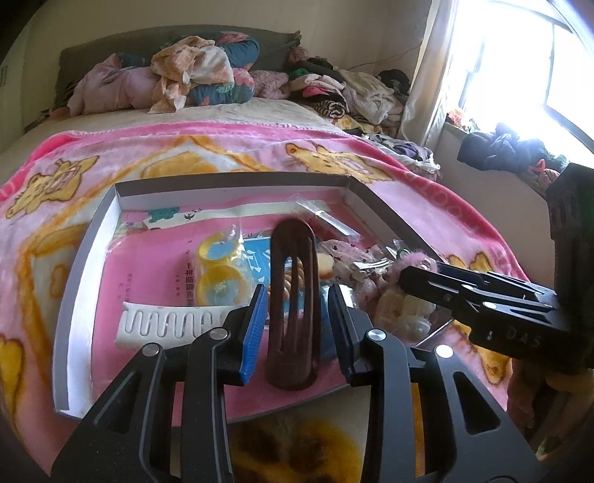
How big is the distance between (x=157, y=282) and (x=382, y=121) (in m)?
1.748

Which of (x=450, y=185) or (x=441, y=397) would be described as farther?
(x=450, y=185)

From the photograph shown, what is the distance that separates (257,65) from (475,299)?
6.344 ft

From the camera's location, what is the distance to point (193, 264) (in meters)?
0.176

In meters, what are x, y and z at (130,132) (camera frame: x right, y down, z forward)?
(-0.400, -0.251, 0.401)

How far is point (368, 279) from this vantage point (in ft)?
0.551

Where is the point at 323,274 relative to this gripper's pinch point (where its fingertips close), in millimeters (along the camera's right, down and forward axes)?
(21, -6, 39)

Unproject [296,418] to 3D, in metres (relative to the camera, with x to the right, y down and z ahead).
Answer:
(0.000, 0.106, 0.102)

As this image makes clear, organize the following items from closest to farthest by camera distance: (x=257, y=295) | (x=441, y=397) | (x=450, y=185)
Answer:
(x=441, y=397)
(x=257, y=295)
(x=450, y=185)

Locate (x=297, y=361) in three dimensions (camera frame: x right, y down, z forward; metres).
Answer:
(0.001, 0.060, 0.098)

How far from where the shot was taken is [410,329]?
0.124 meters

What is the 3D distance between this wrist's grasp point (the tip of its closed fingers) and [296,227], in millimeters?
41

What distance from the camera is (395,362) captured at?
60 millimetres

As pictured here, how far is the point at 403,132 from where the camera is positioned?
57.87 inches

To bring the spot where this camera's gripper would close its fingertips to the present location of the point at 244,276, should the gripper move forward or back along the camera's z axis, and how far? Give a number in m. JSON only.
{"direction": "forward", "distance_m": 0.020}

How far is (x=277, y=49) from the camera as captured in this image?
1398 mm

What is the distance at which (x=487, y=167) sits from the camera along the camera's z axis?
3.502ft

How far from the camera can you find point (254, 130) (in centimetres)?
53.4

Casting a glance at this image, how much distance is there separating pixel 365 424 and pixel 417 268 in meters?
0.110

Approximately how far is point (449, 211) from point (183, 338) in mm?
471

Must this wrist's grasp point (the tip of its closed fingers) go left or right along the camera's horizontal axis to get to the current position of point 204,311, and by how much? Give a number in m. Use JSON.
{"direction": "left", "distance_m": 0.048}

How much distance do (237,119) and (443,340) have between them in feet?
2.576

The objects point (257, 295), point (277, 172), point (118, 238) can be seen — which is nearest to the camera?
point (257, 295)

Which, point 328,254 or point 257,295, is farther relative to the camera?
point 328,254

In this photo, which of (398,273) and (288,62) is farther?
(288,62)

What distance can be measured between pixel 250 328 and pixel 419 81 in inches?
76.77

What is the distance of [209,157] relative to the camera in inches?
13.88
